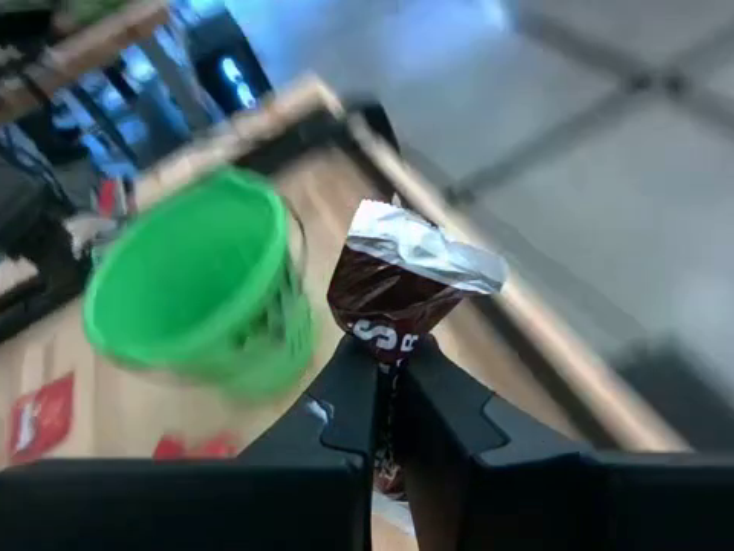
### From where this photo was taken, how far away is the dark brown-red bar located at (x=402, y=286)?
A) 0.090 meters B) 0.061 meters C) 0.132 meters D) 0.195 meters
A)

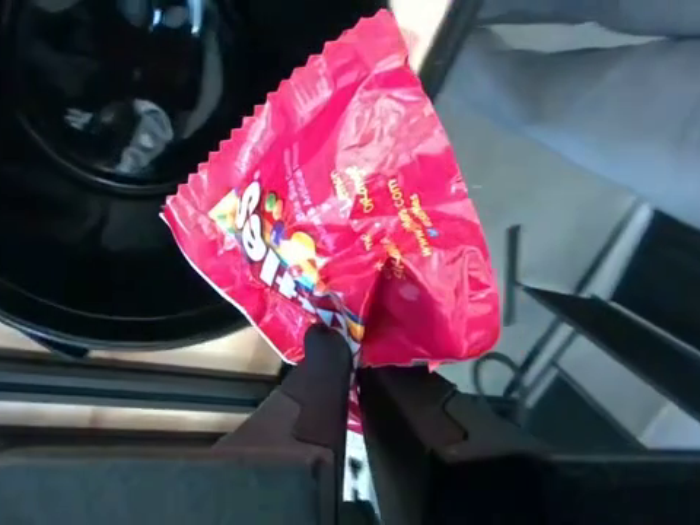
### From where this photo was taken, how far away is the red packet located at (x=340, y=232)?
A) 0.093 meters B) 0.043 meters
A)

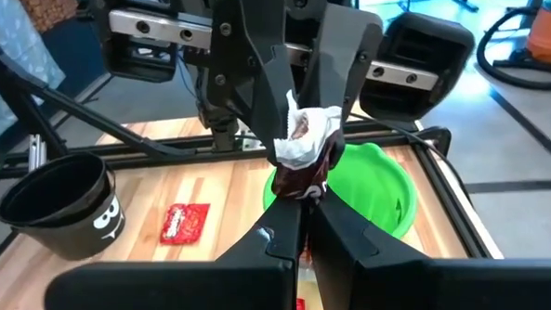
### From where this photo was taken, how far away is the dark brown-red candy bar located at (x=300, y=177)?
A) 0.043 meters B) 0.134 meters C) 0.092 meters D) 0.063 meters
C)

